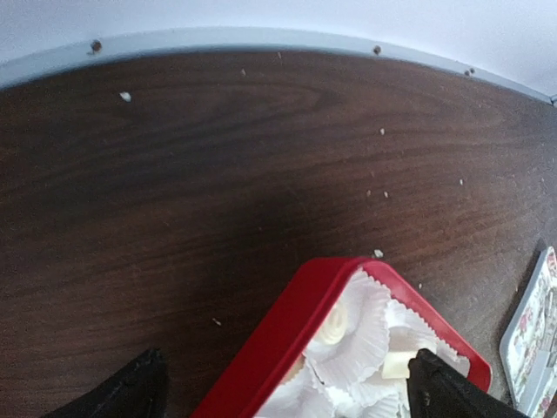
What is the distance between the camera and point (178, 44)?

18.6 centimeters.

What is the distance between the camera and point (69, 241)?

14.4 centimeters.

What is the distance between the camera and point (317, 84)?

21.9 centimeters.

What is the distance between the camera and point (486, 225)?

27.8 centimeters.

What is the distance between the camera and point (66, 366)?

13.1 centimeters.

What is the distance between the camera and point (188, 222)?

17.2 centimeters.

